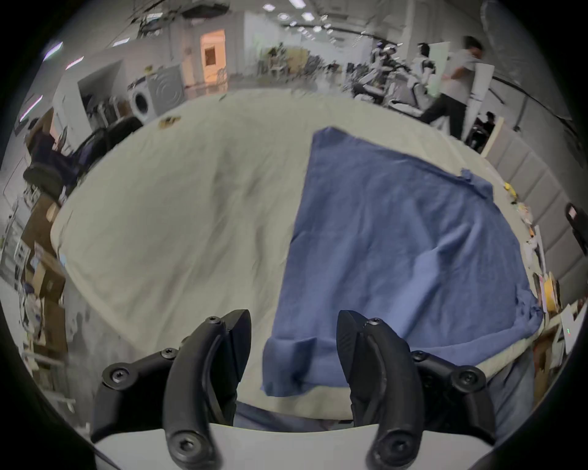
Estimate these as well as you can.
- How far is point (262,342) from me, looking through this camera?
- Roughly 5.1 inches.
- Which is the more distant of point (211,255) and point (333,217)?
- Point (333,217).
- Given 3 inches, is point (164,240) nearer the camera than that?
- No.
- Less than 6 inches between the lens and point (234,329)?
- Yes.
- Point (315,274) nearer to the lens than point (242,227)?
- Yes.
